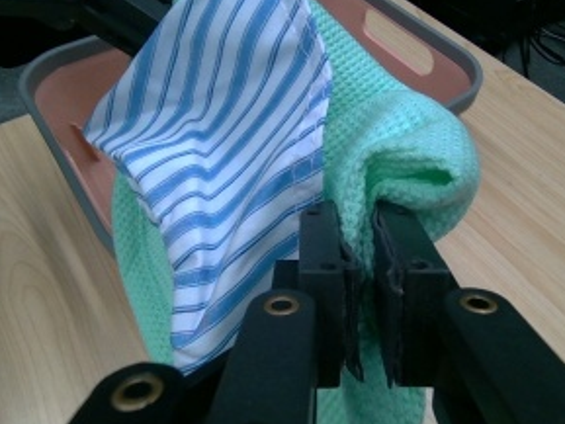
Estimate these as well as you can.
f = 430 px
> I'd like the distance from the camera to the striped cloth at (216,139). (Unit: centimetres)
about 13.6 centimetres
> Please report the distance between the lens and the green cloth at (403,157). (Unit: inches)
about 3.7 inches
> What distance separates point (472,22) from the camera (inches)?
about 57.9 inches
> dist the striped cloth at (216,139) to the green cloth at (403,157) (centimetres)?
about 6.5 centimetres
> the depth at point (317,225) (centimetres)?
about 8.8 centimetres
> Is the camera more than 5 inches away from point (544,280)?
yes
